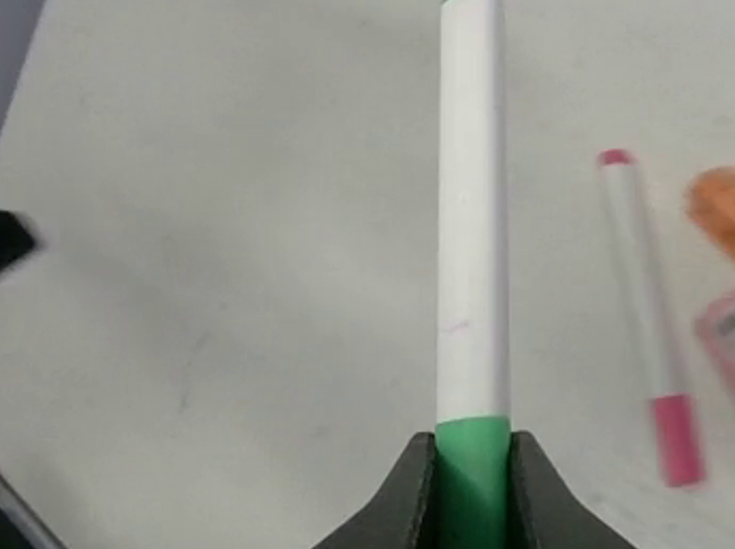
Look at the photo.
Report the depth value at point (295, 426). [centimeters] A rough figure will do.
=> The depth is 38 centimeters.
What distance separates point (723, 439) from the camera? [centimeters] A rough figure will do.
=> 26 centimeters, roughly.
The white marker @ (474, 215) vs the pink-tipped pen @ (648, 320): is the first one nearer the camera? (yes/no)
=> Yes.
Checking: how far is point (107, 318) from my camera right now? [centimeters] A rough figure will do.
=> 48 centimeters or so.
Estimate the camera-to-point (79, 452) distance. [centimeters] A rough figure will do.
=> The camera is 48 centimeters from point (79, 452).
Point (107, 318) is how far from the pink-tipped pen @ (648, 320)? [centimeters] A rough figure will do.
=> Just about 31 centimeters.
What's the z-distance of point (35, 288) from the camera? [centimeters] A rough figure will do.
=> Roughly 53 centimeters from the viewpoint.
